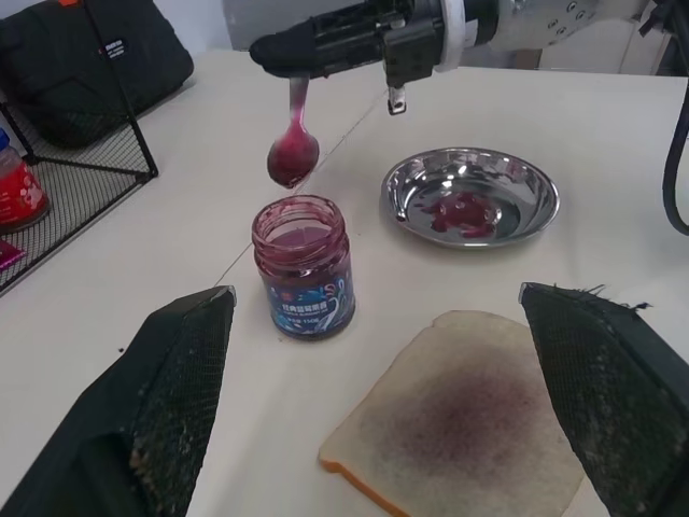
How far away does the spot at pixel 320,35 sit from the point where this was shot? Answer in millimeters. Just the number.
249
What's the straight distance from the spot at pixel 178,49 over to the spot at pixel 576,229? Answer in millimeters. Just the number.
615
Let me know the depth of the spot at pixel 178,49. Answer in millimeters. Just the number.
644
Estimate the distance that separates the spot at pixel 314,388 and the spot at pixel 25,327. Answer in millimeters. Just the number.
227
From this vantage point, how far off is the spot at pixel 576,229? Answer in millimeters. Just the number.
339
